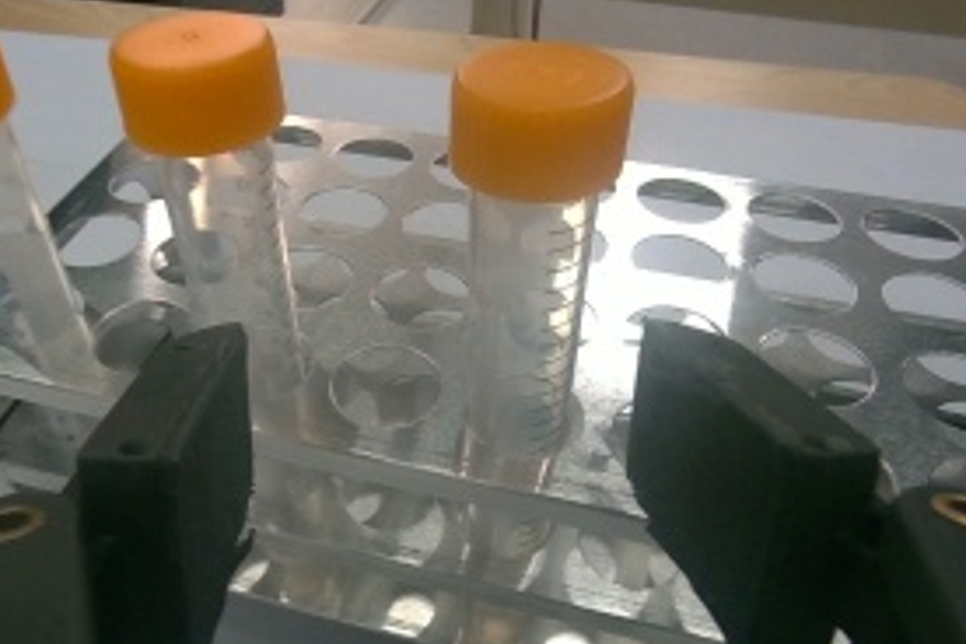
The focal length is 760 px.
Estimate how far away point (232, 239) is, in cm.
10.8
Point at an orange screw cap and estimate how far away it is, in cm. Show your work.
Pixel: (194, 68)
Edge pixels: (122, 99), (276, 68)
Apparent span = sqrt((276 - 122)**2 + (99 - 68)**2) = 157 px
Real span ~ 1.9 cm
Depth = focal length * real span / apparent span = 760 * 1.9 / 157 = 9.2 cm
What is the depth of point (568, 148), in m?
0.08
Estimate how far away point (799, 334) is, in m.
0.14
